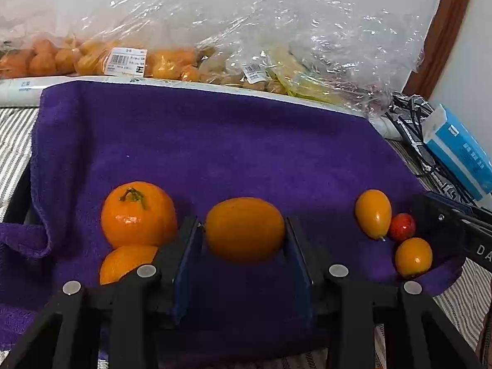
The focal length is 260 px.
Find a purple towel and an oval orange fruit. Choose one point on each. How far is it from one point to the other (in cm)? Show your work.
Purple towel: pixel (204, 143), depth ≈ 22.5 cm
Oval orange fruit: pixel (245, 229), depth ≈ 10.7 cm
Difference in the image plane ≈ 5.5 cm
Depth difference = 22.5 − 10.7 = 11.8 cm
Total distance = √(difference in the image plane² + depth difference²) = √(5.5² + 11.8²) = 13.0 cm
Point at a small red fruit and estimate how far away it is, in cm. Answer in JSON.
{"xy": [402, 226], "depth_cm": 17.5}
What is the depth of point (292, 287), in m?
0.14
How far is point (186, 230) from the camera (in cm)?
10.6
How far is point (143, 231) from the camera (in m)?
0.12
